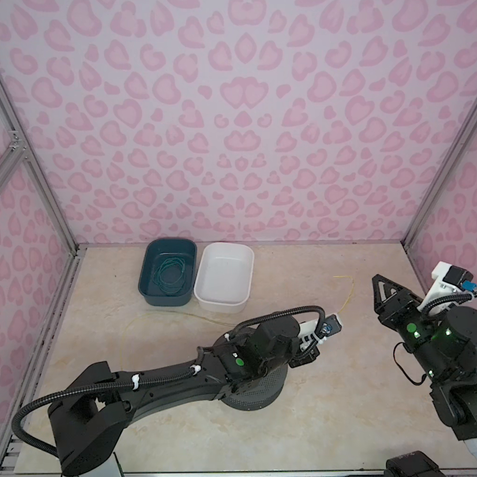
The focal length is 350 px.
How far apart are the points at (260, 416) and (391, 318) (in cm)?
43.5
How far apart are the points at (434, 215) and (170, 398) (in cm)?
104.9
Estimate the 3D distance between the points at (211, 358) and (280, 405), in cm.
39.9
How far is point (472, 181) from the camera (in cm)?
95.4
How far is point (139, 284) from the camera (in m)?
1.05
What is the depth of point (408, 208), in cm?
115.8
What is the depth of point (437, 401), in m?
0.50
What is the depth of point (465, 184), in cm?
98.9
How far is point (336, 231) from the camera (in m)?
1.23
